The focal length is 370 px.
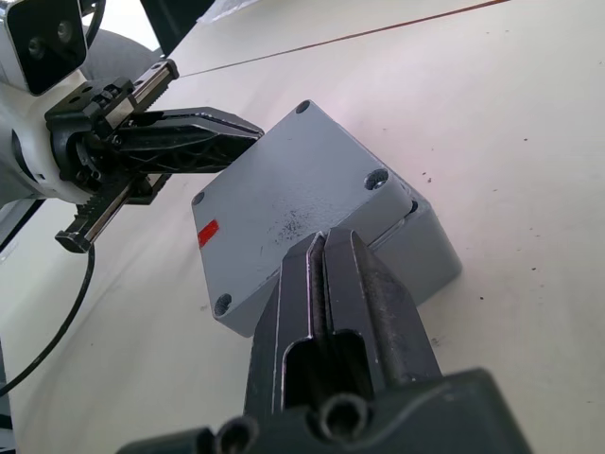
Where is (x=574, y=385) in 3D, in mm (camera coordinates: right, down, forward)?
(83, 49, 111)

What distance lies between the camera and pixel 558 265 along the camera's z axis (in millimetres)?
131

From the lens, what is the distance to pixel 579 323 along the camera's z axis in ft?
0.389

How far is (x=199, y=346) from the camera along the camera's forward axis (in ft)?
0.660

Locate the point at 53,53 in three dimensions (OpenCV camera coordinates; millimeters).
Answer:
(-109, -75, 160)

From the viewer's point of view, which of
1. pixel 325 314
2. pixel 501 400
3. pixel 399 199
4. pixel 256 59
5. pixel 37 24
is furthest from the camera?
pixel 256 59

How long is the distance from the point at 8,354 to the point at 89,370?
0.118 meters

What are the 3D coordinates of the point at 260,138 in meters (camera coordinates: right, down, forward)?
(-0.018, -0.037, 0.158)

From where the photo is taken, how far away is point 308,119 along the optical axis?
151 mm

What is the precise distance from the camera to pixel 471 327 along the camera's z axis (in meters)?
0.129

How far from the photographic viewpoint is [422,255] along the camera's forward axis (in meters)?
0.124

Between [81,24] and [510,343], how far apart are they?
0.219m

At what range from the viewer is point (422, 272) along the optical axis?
131 mm

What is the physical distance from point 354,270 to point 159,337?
0.616ft

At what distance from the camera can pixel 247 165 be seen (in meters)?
0.153

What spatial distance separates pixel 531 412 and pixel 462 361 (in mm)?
23

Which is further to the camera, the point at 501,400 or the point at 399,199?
the point at 399,199

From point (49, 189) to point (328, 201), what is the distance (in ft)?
0.539

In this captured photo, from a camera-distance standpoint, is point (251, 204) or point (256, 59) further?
point (256, 59)

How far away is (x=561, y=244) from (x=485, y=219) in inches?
1.10

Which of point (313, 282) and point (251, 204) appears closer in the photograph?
point (313, 282)

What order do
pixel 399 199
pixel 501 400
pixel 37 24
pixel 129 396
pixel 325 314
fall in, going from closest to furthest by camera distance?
pixel 501 400 → pixel 325 314 → pixel 399 199 → pixel 37 24 → pixel 129 396

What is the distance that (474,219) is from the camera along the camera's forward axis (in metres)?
0.155
